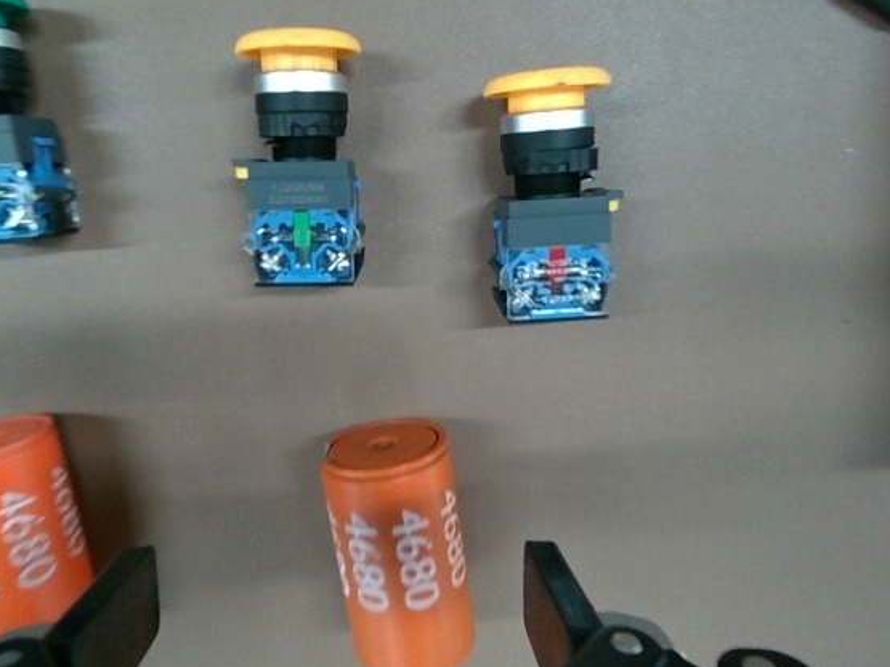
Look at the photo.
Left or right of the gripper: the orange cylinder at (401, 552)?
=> Right
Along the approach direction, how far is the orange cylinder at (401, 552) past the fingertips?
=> 0.034 meters
